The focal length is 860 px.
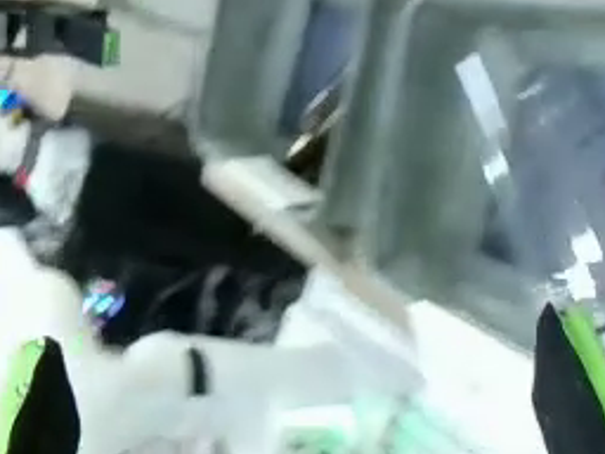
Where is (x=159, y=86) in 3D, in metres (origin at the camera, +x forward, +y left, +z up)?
(2.244, 0.379, 0.371)

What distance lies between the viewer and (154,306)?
2737mm

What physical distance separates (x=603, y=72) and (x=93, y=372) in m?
0.574

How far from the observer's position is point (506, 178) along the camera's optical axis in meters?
0.640

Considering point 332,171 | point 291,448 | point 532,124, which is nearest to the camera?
point 532,124

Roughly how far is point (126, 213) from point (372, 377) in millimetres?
1211

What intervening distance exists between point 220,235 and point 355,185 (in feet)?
5.102

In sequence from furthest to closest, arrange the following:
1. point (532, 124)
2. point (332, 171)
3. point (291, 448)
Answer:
point (291, 448) > point (332, 171) > point (532, 124)

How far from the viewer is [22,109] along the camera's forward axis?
206.8 cm

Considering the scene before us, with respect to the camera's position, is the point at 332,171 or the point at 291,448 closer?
the point at 332,171

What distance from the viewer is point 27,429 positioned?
0.399ft

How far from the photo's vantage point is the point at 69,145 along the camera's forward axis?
1915 millimetres

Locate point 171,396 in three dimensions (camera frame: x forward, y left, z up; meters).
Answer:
(0.902, 0.138, -0.181)

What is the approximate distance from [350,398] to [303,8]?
445mm

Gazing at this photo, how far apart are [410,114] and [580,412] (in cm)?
51.8

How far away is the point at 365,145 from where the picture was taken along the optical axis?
27.69 inches

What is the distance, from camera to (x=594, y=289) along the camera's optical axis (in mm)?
556

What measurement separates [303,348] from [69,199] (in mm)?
1107

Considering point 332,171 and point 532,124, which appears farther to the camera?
point 332,171

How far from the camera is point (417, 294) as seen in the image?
2.024 feet

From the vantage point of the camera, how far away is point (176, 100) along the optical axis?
7.450 ft

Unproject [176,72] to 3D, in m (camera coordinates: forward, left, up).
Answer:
(2.249, 0.336, 0.409)
